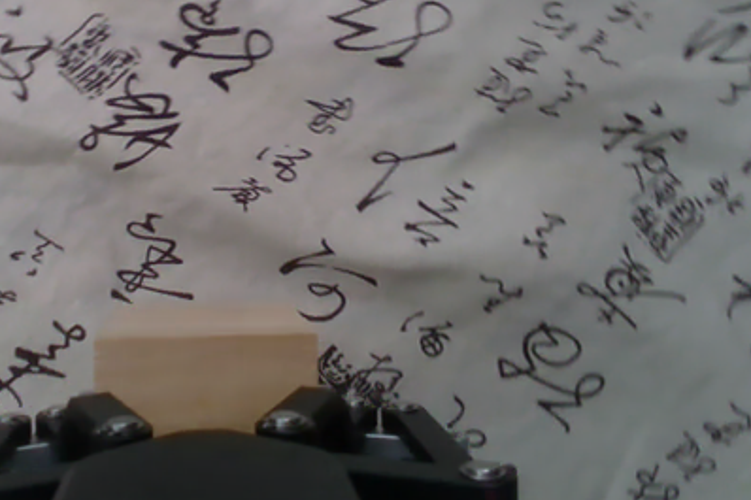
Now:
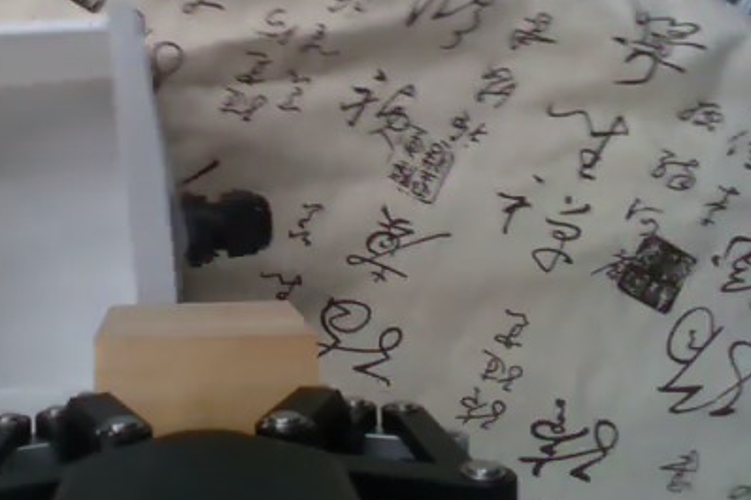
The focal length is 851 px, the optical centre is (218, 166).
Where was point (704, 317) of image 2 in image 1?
out of view
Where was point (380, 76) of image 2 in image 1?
out of view
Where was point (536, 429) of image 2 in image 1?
[190, 17]
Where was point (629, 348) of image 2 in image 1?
out of view
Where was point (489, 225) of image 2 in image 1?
out of view
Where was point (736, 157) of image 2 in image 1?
out of view
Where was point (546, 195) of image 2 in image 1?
out of view
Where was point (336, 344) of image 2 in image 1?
out of view
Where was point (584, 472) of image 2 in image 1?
[226, 79]
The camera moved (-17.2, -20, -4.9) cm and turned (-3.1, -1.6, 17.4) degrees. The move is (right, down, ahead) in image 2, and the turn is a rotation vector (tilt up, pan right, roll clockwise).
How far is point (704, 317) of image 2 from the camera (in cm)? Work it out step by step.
Match in image 1: out of view, so can't triangulate
Estimated depth ≈ 41.0 cm
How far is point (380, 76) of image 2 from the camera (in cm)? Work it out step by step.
Match in image 1: out of view, so can't triangulate
Estimated depth ≈ 40.4 cm
